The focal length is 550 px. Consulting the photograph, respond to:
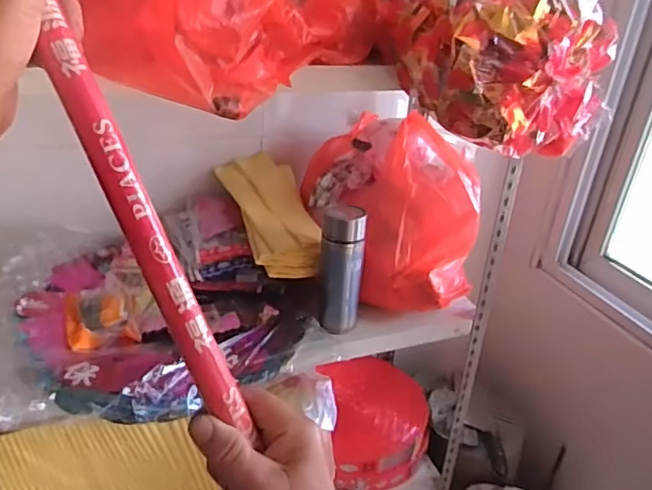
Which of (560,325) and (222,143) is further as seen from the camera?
(560,325)

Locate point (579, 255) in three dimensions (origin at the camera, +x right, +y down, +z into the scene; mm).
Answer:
(584, 25, 1261)

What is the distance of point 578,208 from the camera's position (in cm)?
123.4

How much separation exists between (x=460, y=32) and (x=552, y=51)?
96mm

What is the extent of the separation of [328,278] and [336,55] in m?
0.345

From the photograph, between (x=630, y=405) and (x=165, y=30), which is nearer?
(x=165, y=30)

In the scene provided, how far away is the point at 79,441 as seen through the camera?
933 millimetres

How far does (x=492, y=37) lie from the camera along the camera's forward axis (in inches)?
21.26

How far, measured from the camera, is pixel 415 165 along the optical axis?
92.3 cm

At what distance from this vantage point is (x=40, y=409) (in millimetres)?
615

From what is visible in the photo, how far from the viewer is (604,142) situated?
1166mm

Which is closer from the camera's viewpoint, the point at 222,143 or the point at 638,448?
the point at 222,143

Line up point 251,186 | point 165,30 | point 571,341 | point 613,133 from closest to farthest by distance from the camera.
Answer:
point 165,30
point 251,186
point 613,133
point 571,341

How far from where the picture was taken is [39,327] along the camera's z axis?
2.589 ft

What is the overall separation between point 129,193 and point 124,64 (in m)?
0.285

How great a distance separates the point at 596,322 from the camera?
119.2 centimetres

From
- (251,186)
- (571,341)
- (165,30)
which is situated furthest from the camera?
(571,341)

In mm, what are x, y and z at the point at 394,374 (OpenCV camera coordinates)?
(159, 301, 1273)

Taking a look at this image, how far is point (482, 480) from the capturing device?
3.665 ft

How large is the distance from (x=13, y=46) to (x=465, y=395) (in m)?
0.914

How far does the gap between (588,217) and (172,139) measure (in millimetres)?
911

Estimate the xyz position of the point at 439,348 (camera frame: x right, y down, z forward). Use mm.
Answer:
(278, 253, 1343)

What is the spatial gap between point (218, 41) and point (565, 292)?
3.333ft
